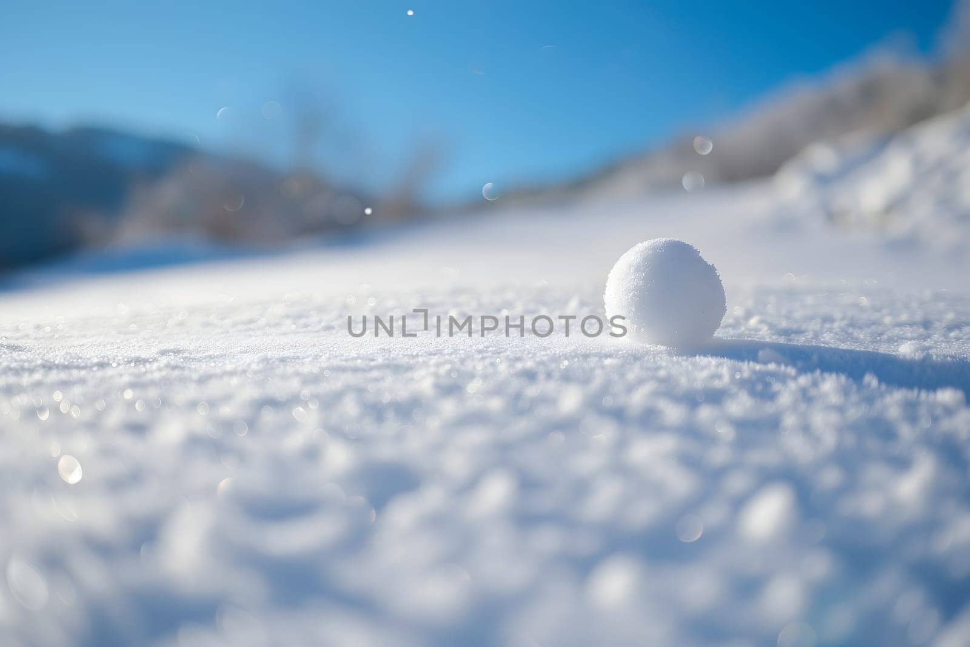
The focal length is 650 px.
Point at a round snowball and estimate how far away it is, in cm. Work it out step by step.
Pixel: (667, 294)
Opposite edges: (611, 270), (722, 317)
Span in the image = sqrt((722 - 611)^2 + (317 - 270)^2) = 121 px
Real span ≈ 8.0 cm
Depth = focal length * real span / span in the image = 650 * 8.0 / 121 = 43.0 cm
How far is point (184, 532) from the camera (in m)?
0.25
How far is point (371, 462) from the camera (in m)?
0.29
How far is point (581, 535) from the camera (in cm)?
25.4
